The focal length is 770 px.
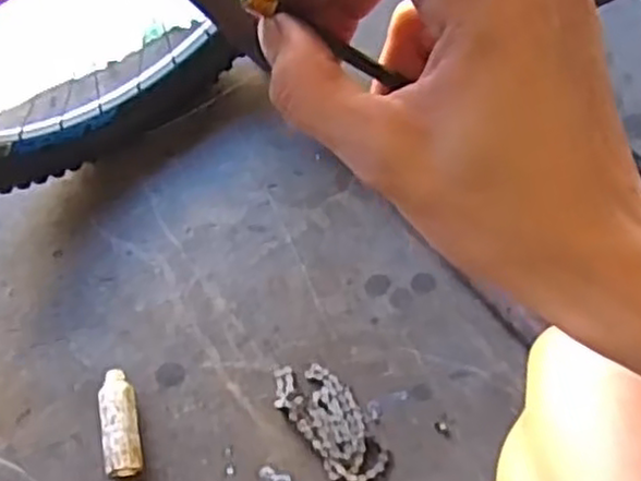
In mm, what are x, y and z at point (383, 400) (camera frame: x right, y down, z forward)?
(73, 187, 899)

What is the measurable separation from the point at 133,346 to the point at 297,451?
0.760 feet

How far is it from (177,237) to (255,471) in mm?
321

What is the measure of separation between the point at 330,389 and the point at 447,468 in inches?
6.17

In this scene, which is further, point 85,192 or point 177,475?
point 85,192

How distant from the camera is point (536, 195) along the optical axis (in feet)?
0.72

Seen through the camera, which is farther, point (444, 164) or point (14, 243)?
point (14, 243)

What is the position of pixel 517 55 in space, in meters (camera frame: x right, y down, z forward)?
(0.052, -0.049, 0.208)

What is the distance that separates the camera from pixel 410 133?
22.5cm

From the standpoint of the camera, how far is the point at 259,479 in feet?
2.77

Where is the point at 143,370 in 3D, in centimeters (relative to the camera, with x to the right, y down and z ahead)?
(-20.8, 15.2, 89.6)

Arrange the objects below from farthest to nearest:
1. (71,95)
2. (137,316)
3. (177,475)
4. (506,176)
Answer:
1. (71,95)
2. (137,316)
3. (177,475)
4. (506,176)

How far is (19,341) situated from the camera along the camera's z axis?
90.8cm

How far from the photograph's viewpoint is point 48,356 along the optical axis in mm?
901

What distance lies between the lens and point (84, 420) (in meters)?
0.86

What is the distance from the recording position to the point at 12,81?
45.54 inches

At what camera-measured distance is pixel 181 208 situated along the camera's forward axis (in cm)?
102.2

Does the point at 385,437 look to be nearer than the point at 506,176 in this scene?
No

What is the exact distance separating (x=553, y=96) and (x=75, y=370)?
2.583 ft

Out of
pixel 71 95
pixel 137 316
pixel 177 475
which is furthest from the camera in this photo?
pixel 71 95

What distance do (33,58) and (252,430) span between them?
666mm

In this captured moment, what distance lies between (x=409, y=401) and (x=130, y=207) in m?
0.43

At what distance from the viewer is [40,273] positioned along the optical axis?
946mm
